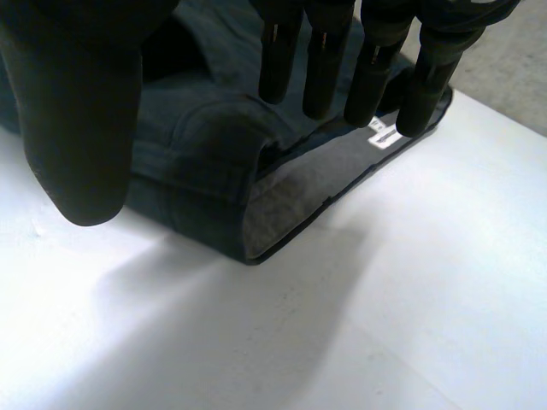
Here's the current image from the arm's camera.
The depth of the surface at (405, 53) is 23.0 in.
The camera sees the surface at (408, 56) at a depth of 22.9 in.
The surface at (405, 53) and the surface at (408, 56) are 0.3 in apart.
